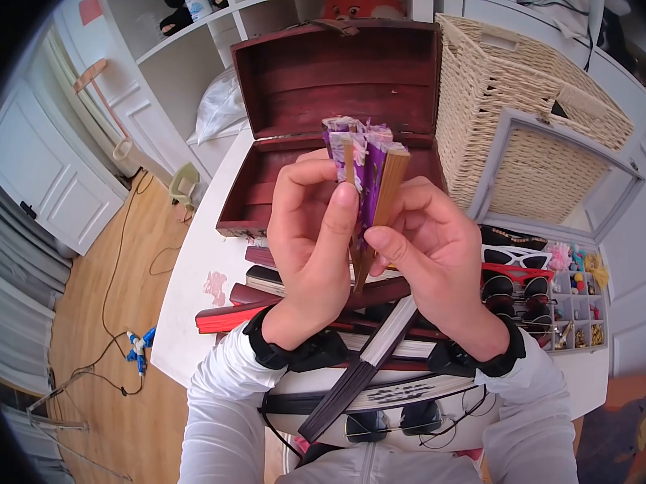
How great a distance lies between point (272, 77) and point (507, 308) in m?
0.605

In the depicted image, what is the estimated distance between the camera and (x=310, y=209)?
6.61 inches

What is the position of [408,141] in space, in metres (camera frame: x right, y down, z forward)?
(0.157, -0.193, 0.421)

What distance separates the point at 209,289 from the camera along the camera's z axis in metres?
0.410

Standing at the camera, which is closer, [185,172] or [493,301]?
[493,301]

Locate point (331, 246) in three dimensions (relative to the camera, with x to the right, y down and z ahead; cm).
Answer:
(0.5, 0.2, 14.4)

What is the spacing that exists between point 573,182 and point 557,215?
114mm

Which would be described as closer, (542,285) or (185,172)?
(542,285)

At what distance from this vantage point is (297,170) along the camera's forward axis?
139 mm

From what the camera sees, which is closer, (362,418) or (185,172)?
(362,418)

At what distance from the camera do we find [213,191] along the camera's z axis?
0.526 m

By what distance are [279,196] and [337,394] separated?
0.242 metres

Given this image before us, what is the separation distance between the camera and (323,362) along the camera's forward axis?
0.236 m

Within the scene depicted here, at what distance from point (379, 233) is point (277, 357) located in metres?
0.144

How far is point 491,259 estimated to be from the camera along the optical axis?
30.4 cm

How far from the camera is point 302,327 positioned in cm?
18.2

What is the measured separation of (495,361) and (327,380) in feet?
0.760

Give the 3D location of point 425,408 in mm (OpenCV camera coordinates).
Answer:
(131, 222, 254)

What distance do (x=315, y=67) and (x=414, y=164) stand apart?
283 mm

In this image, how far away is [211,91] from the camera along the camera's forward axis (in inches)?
24.25

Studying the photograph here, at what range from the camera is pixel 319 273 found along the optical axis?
14.7 centimetres
